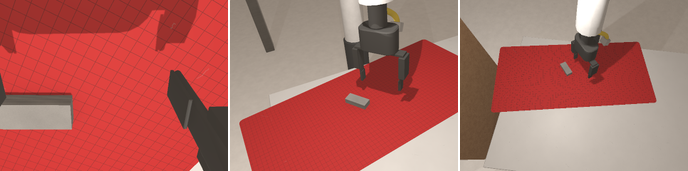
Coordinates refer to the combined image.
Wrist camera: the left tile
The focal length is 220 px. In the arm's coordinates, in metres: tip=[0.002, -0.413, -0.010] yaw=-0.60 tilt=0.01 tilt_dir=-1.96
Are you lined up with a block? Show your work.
Block: at (36, 112)
Where the gripper would land: (89, 54)
Error right in the image ≈ -0.045 m
Error up in the image ≈ -0.045 m
Image right, in the arm's axes = (cos(yaw), sin(yaw)) = (cos(-0.60), sin(-0.60)) = (0.825, -0.565)
Image up, in the arm's axes = (-sin(yaw), cos(yaw)) = (0.565, 0.825)
Move = error right * image right + error up * image up = -0.045 * (0.825, -0.565) + (-0.045) * (0.565, 0.825) = (-0.063, -0.012) m
New position = tip + move = (0.002, -0.413) + (-0.063, -0.012) = (-0.061, -0.425) m
Length of the move = sqrt((-0.063)^2 + (-0.012)^2) = 0.064 m
Lined up (within 0.02 m)? 0.064 >= 0.02, so no
